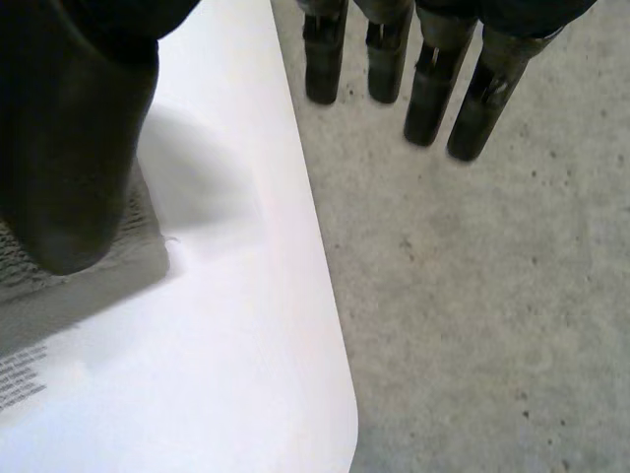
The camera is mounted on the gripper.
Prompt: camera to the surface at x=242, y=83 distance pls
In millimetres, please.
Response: 379 millimeters or so.

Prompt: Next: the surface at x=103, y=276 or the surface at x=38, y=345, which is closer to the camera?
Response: I'd say the surface at x=38, y=345.

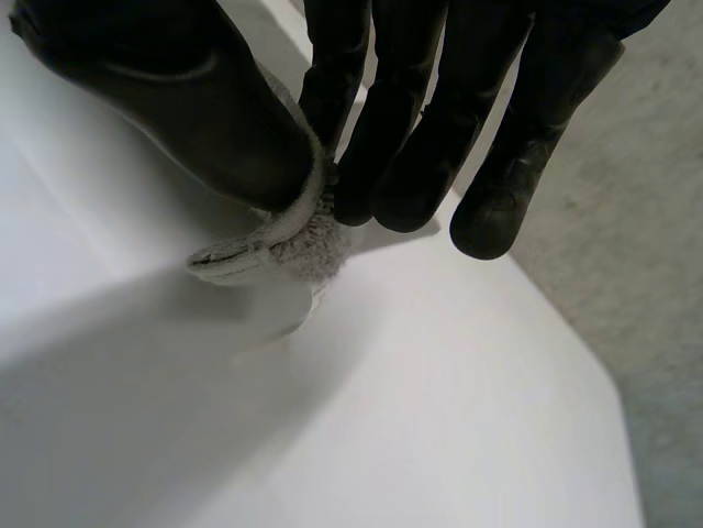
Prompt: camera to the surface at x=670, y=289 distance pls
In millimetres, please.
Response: 558 millimeters or so.

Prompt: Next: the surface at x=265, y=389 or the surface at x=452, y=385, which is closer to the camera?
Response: I'd say the surface at x=265, y=389.

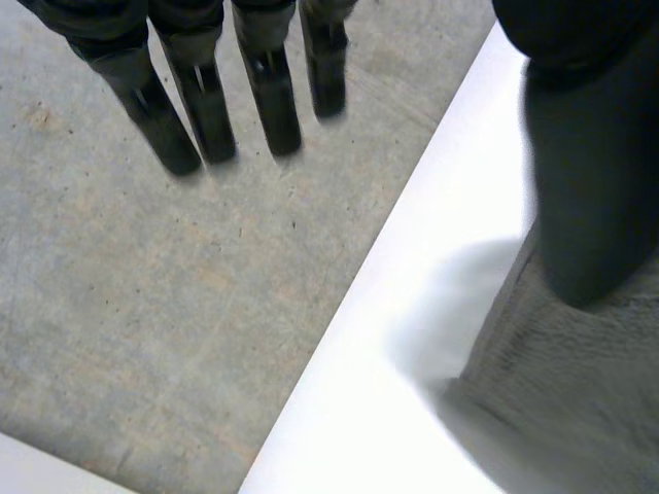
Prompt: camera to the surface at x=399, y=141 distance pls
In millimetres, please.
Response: 527 millimeters or so.

